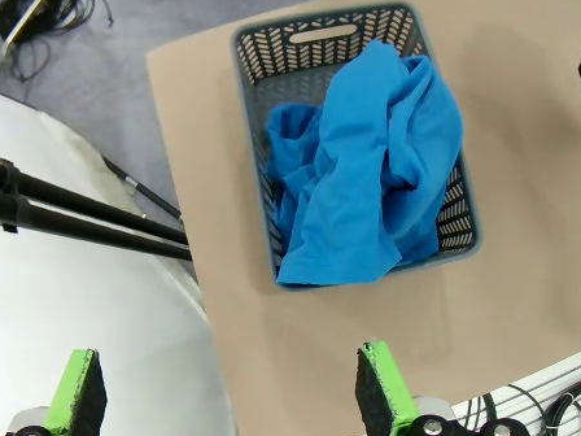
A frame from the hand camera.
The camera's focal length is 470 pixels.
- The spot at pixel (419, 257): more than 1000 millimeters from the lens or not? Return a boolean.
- false
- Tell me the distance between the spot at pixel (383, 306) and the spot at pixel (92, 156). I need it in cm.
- 130.7 centimeters
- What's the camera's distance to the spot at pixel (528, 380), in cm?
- 69.5 centimeters
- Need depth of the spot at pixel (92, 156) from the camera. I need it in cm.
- 155.1 centimeters
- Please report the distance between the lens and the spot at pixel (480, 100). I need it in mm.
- 613 millimeters
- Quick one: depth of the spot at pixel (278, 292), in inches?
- 23.3 inches
